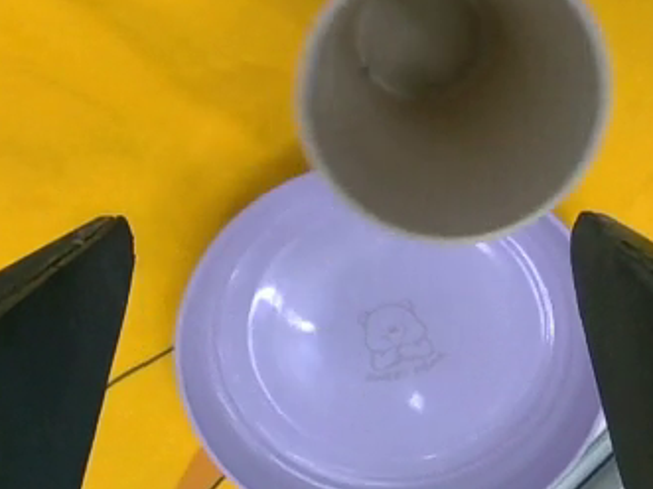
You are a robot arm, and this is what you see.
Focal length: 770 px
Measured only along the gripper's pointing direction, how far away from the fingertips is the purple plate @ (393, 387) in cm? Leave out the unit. 6.6
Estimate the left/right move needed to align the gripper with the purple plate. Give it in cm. 2.3 right
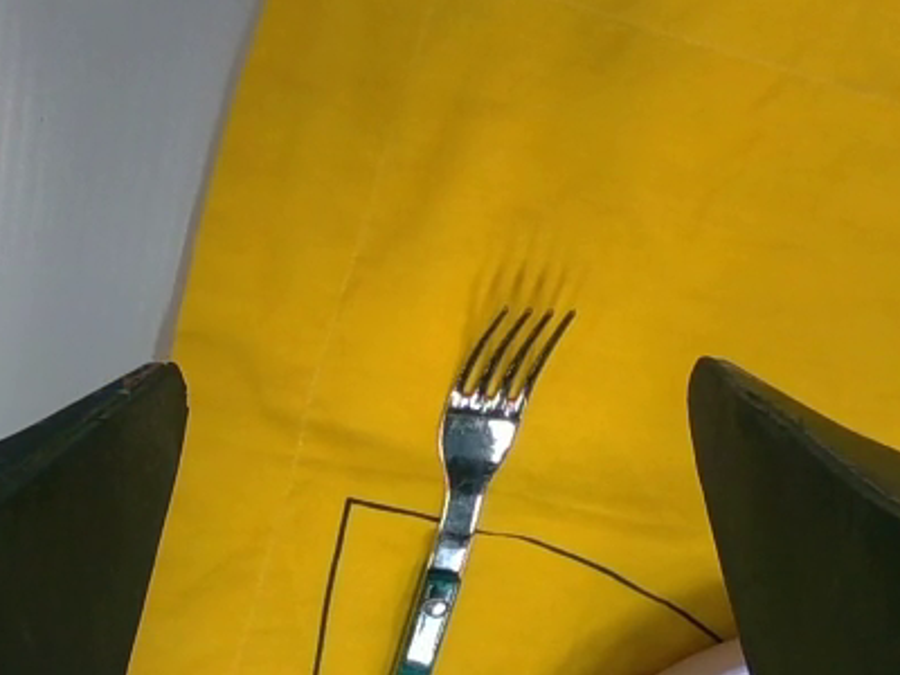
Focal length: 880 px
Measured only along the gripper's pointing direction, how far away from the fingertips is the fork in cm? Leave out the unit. 5.5
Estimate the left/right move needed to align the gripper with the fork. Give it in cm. 1.6 right
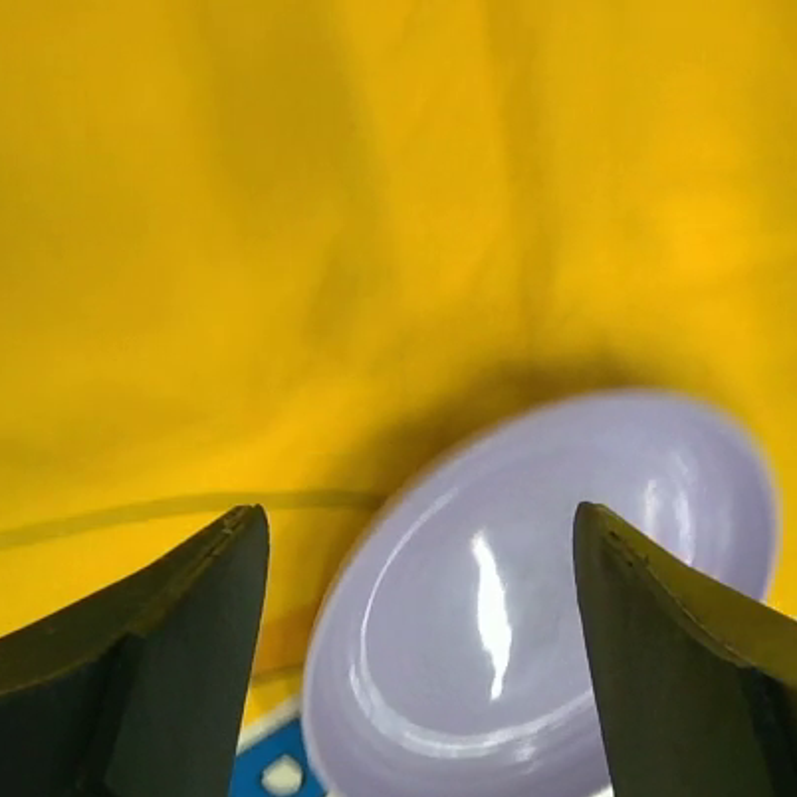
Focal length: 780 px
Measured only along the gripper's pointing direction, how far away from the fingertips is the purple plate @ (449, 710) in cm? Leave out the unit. 3.0
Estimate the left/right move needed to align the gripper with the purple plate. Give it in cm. 1.3 right
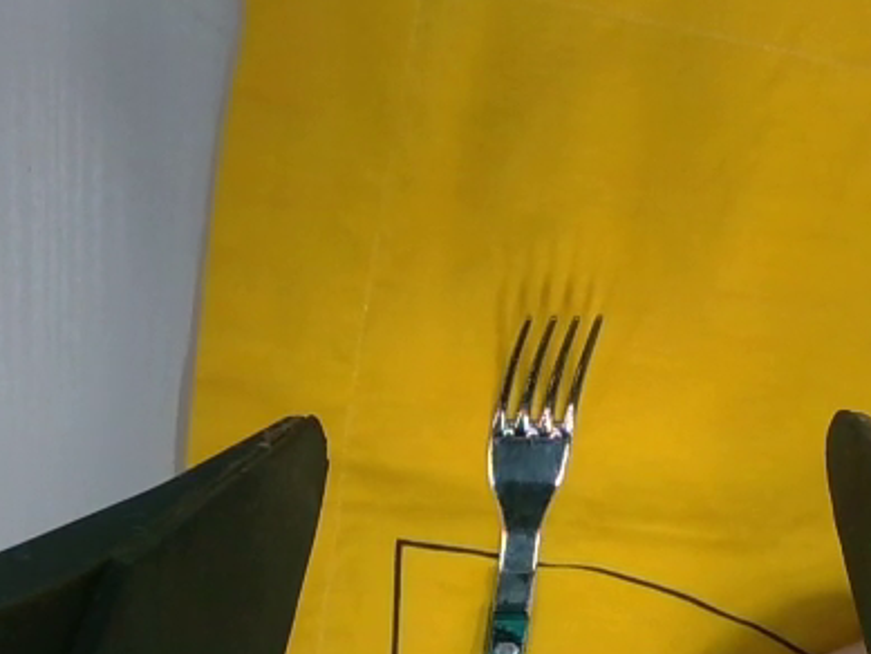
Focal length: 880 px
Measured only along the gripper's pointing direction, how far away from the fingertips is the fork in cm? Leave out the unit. 5.4
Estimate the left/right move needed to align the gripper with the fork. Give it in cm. 1.3 left
